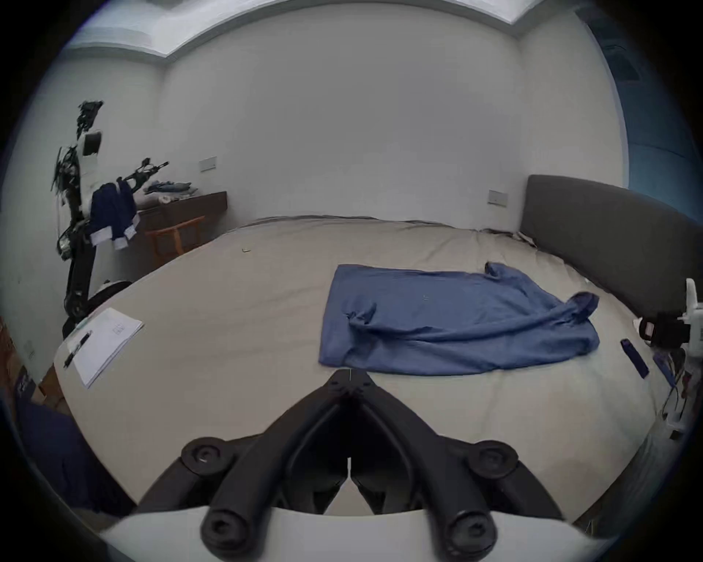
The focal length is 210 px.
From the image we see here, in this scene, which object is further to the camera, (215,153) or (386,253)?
(215,153)

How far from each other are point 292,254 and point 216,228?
1246 millimetres

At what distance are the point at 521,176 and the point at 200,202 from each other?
2254 millimetres

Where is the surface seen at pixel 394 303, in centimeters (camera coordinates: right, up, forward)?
(8.9, -4.5, 42.2)

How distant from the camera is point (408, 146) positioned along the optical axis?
1.12 metres

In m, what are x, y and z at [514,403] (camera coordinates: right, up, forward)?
(0.222, -0.166, 0.193)

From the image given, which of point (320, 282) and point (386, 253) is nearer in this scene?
point (320, 282)

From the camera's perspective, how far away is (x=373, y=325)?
13.36 inches

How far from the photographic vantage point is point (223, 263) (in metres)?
0.61

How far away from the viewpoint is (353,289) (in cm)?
47.3

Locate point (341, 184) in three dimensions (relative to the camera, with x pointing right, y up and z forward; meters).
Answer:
(-0.069, 0.643, 1.272)

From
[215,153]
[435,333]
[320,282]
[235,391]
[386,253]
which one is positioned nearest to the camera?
[235,391]

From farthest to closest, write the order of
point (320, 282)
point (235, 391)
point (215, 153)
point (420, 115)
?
1. point (215, 153)
2. point (420, 115)
3. point (320, 282)
4. point (235, 391)

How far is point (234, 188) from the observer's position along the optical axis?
51.72 inches

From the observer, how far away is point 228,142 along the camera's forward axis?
45.23 inches

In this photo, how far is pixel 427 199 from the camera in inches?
49.69

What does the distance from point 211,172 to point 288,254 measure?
1310mm

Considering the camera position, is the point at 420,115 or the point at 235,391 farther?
the point at 420,115

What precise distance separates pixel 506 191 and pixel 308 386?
167.9cm

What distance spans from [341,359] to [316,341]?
2.30 inches

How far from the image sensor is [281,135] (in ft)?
3.71

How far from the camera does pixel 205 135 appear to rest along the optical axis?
111.1cm

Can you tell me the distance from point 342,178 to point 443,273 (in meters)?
1.00
